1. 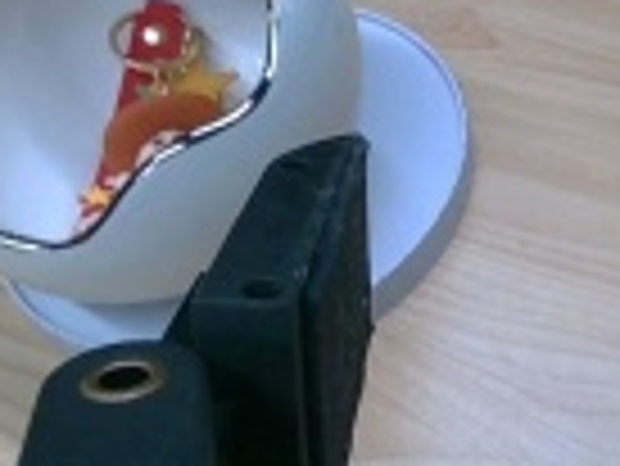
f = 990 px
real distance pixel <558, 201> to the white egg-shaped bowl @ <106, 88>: 0.159 metres.
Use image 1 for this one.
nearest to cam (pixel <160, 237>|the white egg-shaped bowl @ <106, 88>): Pixel <160, 237>.
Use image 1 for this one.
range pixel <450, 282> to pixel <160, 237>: 0.098 metres.
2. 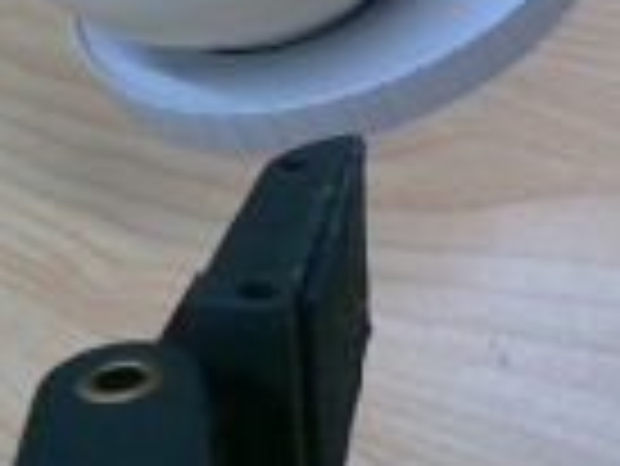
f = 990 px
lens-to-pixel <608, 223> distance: 0.217 metres.
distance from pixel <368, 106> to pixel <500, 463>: 0.102 metres.
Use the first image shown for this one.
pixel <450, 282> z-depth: 0.311 metres.
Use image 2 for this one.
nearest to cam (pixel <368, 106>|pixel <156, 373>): Pixel <156, 373>.
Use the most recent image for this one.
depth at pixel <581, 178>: 0.227 metres.
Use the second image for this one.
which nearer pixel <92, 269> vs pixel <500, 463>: Pixel <500, 463>.
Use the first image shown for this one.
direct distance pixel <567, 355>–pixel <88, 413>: 0.235 metres.
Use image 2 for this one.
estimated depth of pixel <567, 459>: 0.188 metres.
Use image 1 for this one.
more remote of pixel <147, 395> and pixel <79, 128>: Pixel <79, 128>.
